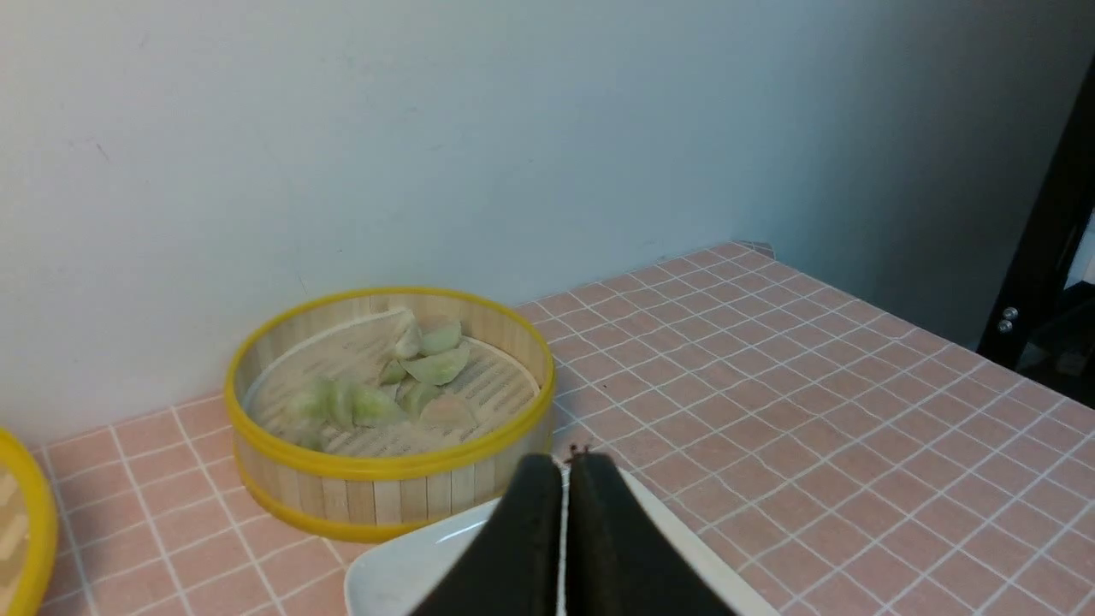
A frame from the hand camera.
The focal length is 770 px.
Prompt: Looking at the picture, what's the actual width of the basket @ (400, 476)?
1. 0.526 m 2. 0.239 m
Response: 2

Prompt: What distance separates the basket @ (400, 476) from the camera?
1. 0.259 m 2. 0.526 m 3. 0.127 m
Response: 2

